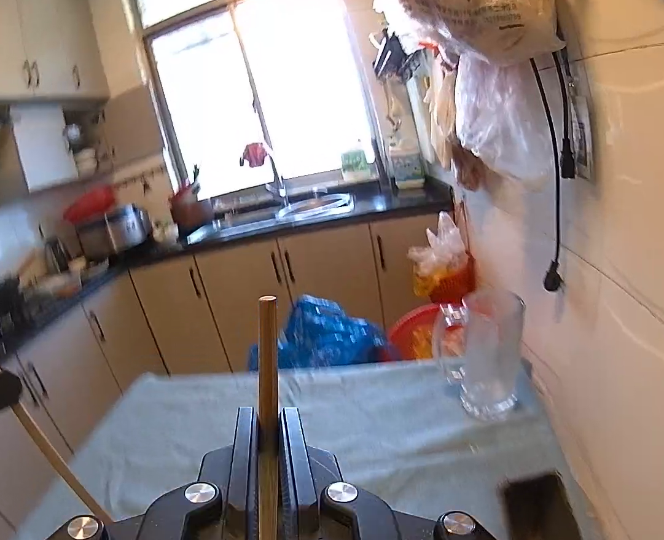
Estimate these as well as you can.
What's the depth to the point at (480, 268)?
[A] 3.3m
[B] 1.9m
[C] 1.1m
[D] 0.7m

C

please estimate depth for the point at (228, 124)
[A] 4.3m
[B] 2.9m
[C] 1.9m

C

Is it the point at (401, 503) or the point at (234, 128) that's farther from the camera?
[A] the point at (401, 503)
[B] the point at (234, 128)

B

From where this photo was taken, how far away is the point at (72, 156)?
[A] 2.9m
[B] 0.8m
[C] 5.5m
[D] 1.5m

D

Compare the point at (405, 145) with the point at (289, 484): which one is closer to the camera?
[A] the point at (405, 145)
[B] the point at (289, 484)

B

